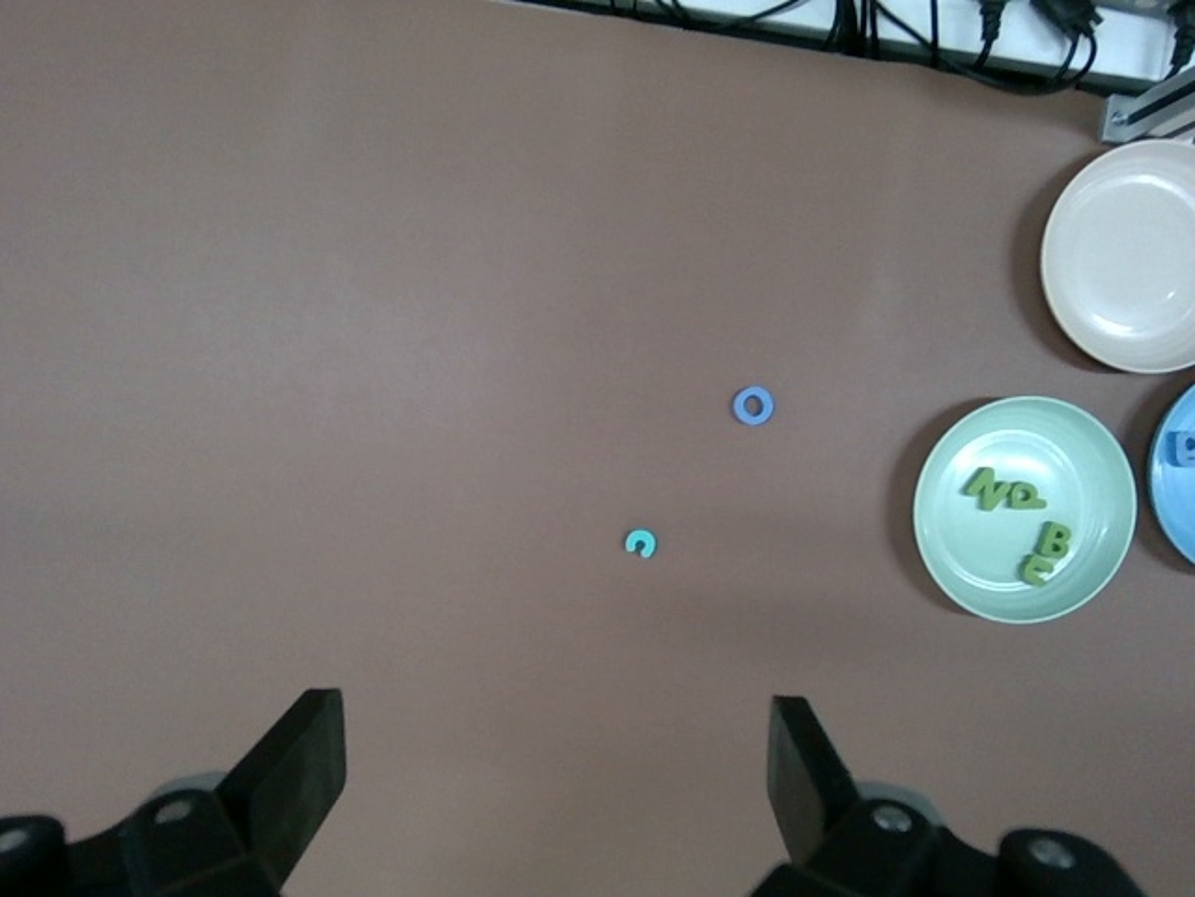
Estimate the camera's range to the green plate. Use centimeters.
about 64.4 cm
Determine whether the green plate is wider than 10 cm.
yep
